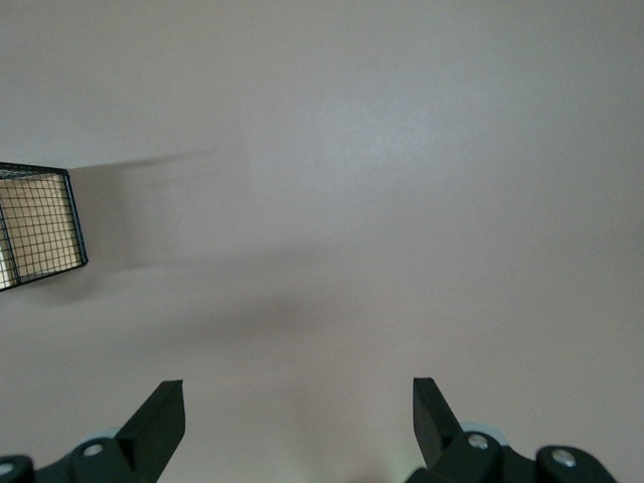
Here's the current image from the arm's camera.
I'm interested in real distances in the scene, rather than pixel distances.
[request] What's the distance between point (319,429) and point (432,364)? Round it.
[reply] about 23 cm
[request] Distance of point (18,67) from camera < 30 cm? Return a boolean.
[reply] false
[request] What's the camera depth reading for point (533,208)? Round it.
[reply] about 62 cm
[request] camera distance: point (319,429) less than point (40,207)? Return a boolean.
[reply] false
[request] does the camera sit more than 100 cm from point (432,364)
Return a boolean.
[reply] false
